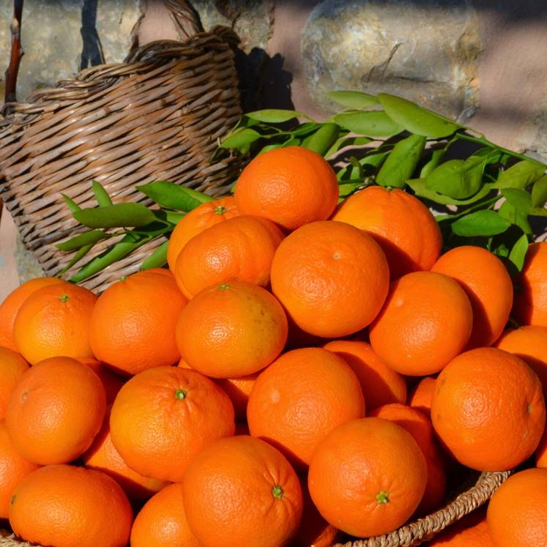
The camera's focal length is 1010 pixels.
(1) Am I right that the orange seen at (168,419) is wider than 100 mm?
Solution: Nope
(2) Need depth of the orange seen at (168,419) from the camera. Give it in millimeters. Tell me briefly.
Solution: In this image, the depth of the orange seen at (168,419) is roughly 640 mm.
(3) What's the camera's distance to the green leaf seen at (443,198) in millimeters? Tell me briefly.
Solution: The estimated depth of the green leaf seen at (443,198) from the camera is 787 mm.
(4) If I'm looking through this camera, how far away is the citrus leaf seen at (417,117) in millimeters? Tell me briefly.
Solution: Looking through the camera, the citrus leaf seen at (417,117) is about 803 mm away.
